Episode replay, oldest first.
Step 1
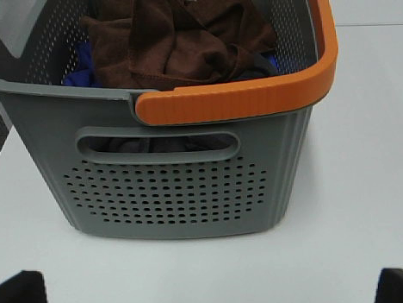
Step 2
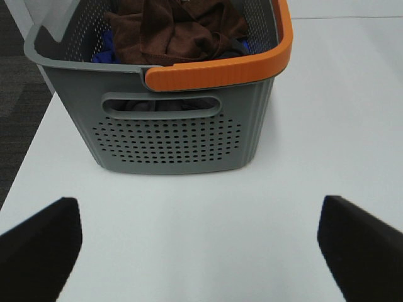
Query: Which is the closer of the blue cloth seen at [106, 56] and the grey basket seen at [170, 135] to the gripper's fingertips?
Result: The grey basket.
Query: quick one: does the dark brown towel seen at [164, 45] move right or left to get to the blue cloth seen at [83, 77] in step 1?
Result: Left.
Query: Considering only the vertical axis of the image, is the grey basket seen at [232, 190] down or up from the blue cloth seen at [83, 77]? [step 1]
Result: Down.
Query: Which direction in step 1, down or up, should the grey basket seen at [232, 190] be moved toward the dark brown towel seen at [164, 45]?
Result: Up.
